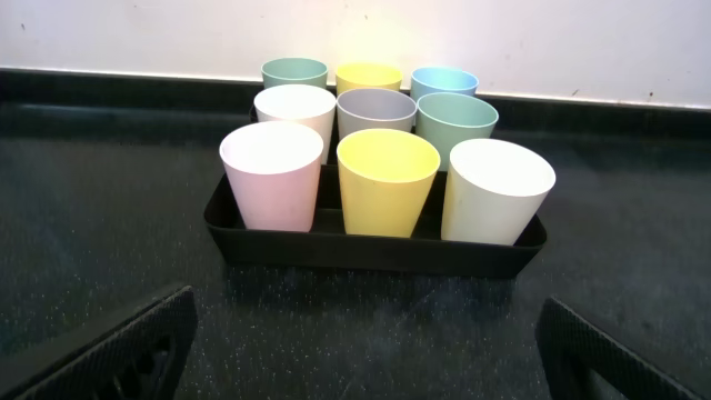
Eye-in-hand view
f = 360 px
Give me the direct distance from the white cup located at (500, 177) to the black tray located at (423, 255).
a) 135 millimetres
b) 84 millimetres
b
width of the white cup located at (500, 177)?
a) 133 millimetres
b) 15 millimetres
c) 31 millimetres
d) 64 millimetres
d
